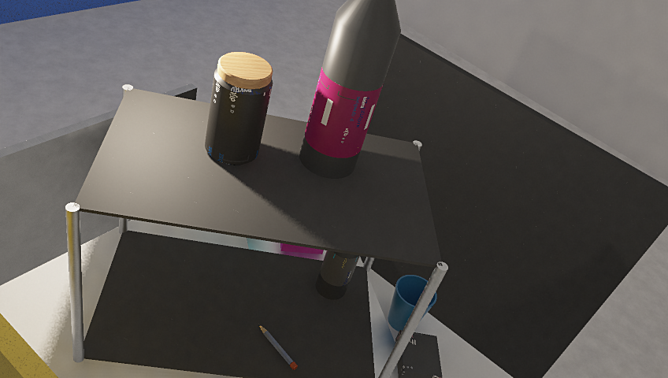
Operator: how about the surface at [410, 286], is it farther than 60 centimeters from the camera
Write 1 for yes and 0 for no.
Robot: 1
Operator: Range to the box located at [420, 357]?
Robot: Looks like 107 centimeters.
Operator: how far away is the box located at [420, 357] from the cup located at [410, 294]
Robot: My estimate is 13 centimeters.
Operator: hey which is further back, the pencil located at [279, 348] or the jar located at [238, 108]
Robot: That would be the pencil.
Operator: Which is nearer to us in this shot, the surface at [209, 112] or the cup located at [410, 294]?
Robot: The closer one is the surface at [209, 112].
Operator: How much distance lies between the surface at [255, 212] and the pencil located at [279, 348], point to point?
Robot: 32 centimeters
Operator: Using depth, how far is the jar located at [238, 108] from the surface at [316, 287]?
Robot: The distance is about 47 centimeters.
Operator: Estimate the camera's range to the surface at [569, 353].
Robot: I'd estimate 239 centimeters.
